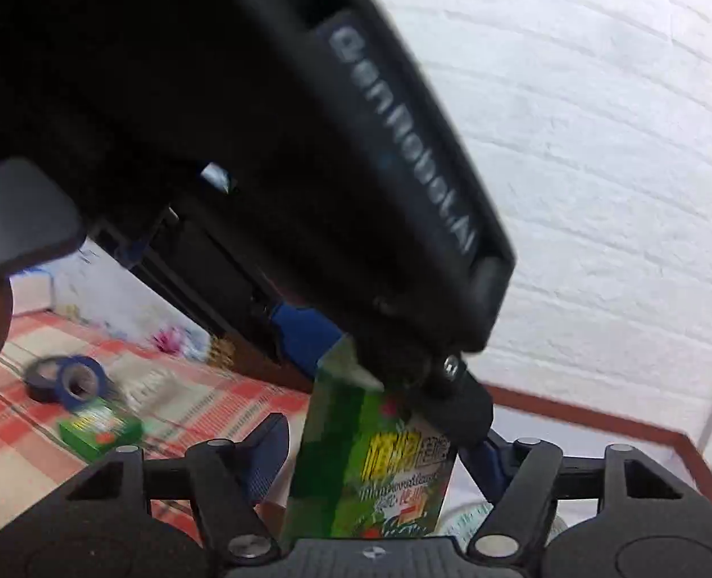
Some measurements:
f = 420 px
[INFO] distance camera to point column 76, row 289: 57.6 centimetres.
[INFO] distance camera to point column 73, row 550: 4.4 centimetres.
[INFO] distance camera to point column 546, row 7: 41.1 centimetres.
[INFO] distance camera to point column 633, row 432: 29.7 centimetres.
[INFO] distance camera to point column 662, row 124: 40.3 centimetres.
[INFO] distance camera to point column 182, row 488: 8.1 centimetres.
